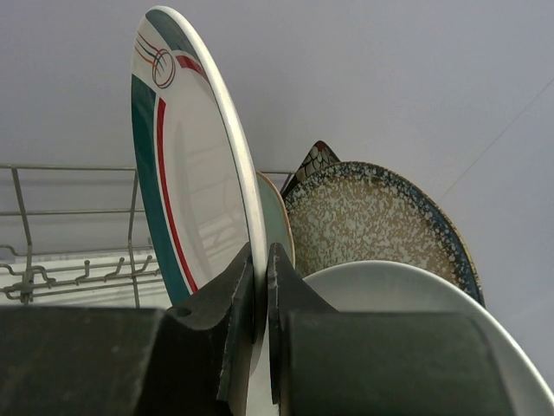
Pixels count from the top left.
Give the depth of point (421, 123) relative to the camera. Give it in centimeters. 49.9 centimetres.
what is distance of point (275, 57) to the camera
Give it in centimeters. 34.0 centimetres.
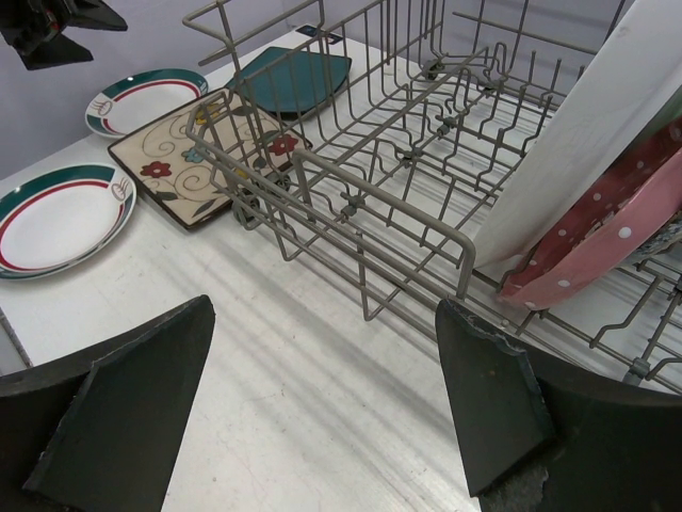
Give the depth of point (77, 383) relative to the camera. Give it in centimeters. 7.2 centimetres.
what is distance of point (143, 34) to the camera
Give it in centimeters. 69.8 centimetres.
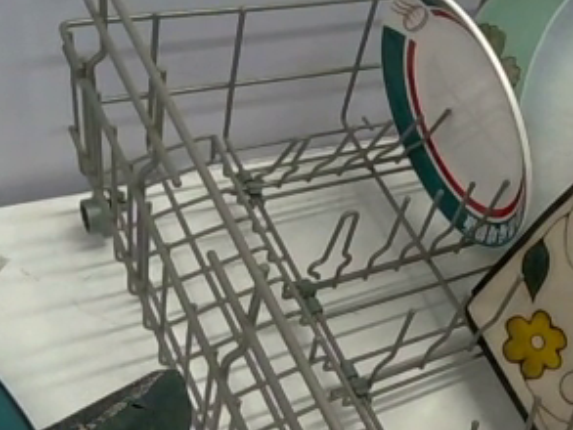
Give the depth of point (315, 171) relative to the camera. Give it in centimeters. 65.5 centimetres.
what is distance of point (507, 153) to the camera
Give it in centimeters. 52.7 centimetres.
